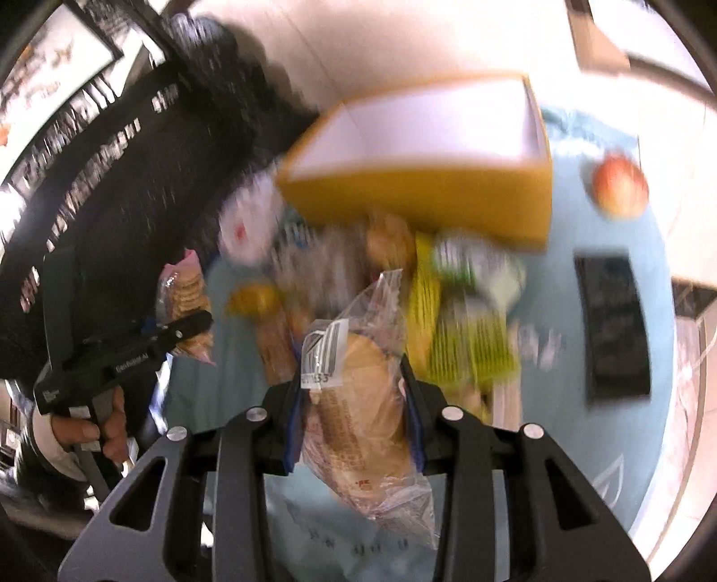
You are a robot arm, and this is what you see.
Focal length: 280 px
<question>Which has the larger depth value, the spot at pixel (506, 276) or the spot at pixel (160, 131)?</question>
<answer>spot at pixel (160, 131)</answer>
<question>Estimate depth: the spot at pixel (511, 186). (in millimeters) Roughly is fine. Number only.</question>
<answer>183</answer>
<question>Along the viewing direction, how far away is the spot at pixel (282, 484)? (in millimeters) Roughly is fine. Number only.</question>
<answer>240</answer>
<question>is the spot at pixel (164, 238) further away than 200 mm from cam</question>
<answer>yes</answer>
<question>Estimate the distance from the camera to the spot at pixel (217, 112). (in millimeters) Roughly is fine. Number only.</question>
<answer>449</answer>
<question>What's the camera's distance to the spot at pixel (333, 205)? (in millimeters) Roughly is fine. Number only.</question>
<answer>318</answer>
